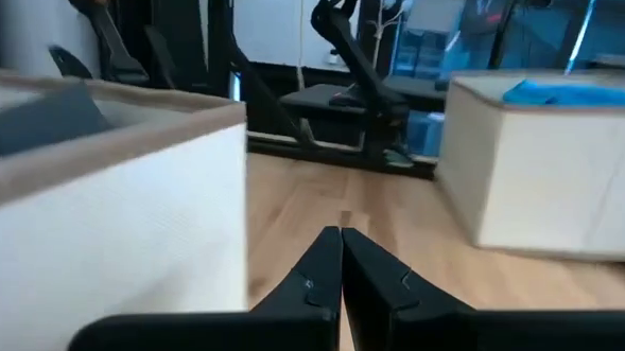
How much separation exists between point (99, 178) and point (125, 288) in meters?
0.051

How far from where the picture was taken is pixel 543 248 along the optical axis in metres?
0.474

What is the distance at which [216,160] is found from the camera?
17.9 cm

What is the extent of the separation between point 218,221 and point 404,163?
63.6 cm

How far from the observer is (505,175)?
43.7 cm

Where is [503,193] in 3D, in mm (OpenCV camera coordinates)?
(250, 24, 447)

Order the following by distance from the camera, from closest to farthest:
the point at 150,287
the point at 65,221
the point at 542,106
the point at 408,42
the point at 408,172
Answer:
the point at 65,221 → the point at 150,287 → the point at 542,106 → the point at 408,172 → the point at 408,42

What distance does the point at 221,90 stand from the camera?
77.5 centimetres

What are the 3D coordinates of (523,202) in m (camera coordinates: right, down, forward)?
(0.278, 0.035, 0.448)

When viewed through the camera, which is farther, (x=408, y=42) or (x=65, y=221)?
(x=408, y=42)

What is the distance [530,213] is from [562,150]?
9.3cm

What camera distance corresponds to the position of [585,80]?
0.643m

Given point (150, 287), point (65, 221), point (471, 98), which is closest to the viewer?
point (65, 221)

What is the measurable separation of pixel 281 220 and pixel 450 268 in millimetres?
238

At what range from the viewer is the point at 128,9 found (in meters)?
2.526

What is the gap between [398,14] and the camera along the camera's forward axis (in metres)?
3.411

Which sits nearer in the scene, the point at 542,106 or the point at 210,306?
the point at 210,306

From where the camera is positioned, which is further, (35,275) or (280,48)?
(280,48)

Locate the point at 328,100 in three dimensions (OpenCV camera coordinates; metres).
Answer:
(0.058, -0.273, 1.255)

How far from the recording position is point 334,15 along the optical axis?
2.628 ft

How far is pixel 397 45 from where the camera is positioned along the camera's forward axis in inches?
134.94

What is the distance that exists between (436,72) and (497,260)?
3.288m

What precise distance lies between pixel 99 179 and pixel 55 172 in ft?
0.046
